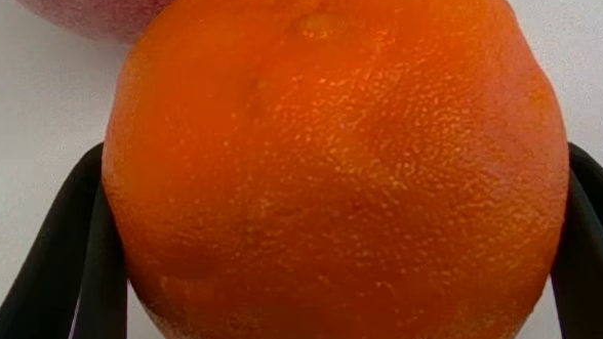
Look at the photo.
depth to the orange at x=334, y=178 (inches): 3.1
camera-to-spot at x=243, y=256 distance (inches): 3.2
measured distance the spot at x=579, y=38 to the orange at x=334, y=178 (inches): 4.2
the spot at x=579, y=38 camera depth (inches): 6.3
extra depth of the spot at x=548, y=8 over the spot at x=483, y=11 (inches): 2.8
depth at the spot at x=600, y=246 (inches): 3.6
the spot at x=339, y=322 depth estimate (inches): 3.2
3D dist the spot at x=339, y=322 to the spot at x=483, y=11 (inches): 1.8
